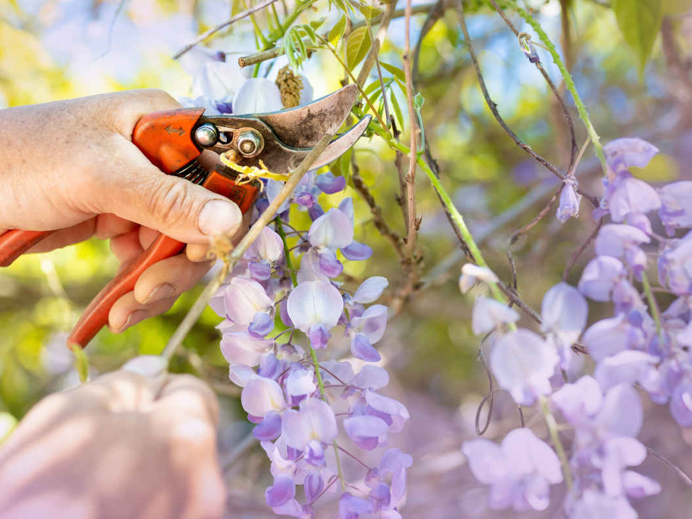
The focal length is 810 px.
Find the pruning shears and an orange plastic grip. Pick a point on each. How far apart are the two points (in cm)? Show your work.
Pruning shears: pixel (227, 179), depth ≈ 41.7 cm
Orange plastic grip: pixel (149, 259), depth ≈ 44.9 cm
Gap in the image plane ≈ 6.4 cm
Depth gap = 44.9 − 41.7 = 3.2 cm
Straight-line distance = √(gap in the image plane² + depth gap²) = √(6.4² + 3.2²) = 7.2 cm
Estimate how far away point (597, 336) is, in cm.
29.4
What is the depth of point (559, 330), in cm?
29.4
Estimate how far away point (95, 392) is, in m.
0.28
